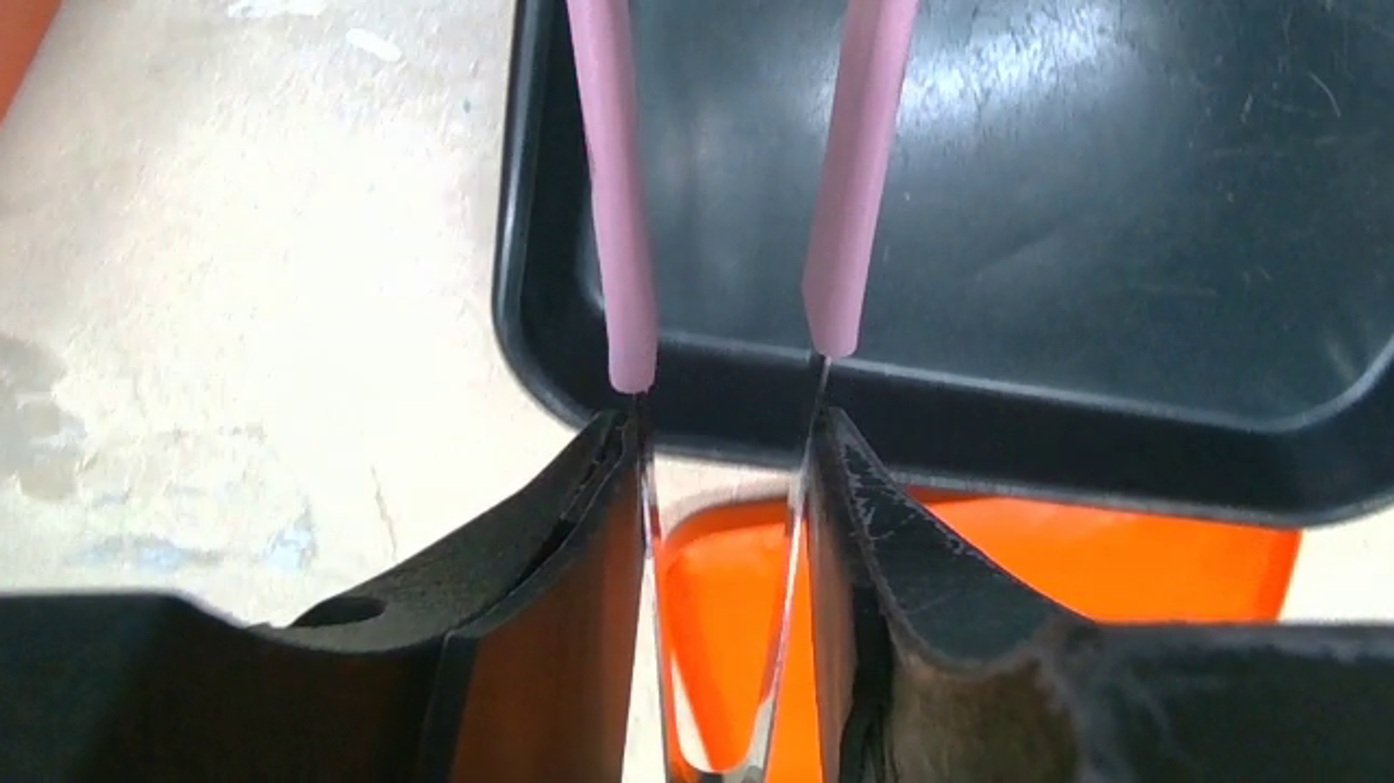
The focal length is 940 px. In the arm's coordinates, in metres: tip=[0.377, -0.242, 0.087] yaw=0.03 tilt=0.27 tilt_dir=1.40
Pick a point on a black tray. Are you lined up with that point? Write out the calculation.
Black tray: at (1284, 190)
Going straight down, the gripper lands at: (723, 210)
Error right in the picture ≈ 0.129 m
Error up in the picture ≈ 0.003 m
Picture right, in the arm's axes = (cos(yaw), sin(yaw)) = (cos(0.03), sin(0.03)) = (1.000, 0.030)
Picture up, in the arm's axes = (-sin(yaw), cos(yaw)) = (-0.030, 1.000)
Move = error right × picture right + error up × picture up = 0.129 × (1.000, 0.030) + 0.003 × (-0.030, 1.000) = (0.129, 0.007) m
Target = tip + move = (0.377, -0.242) + (0.129, 0.007) = (0.506, -0.235) m
Length of the move = √(0.129² + 0.007²) = 0.129 m
Lined up (within 0.02 m)? 0.129 ≥ 0.02, so no
